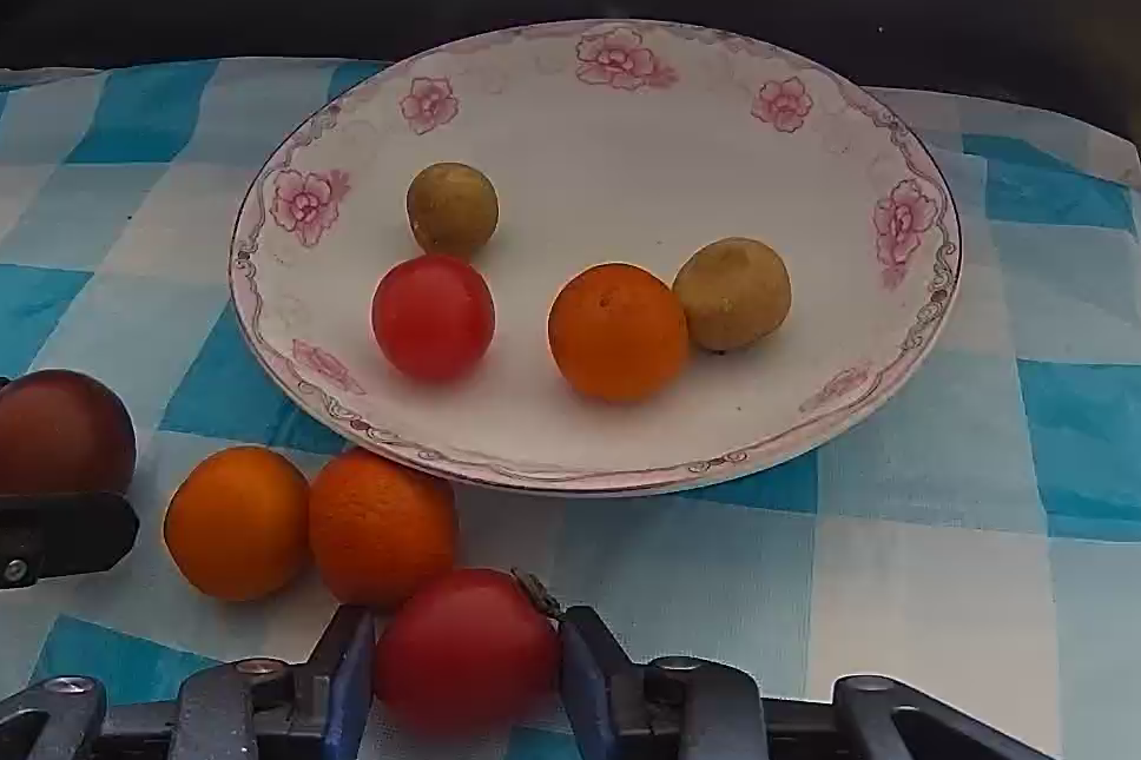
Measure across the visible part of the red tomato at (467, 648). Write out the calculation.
Real span ≈ 3.0 cm
Endpoints: (467, 568), (467, 735)
Span in pixels = 735 - 568 = 167 px
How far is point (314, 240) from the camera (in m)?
0.224
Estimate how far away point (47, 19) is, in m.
0.327
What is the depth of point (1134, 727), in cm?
12.8
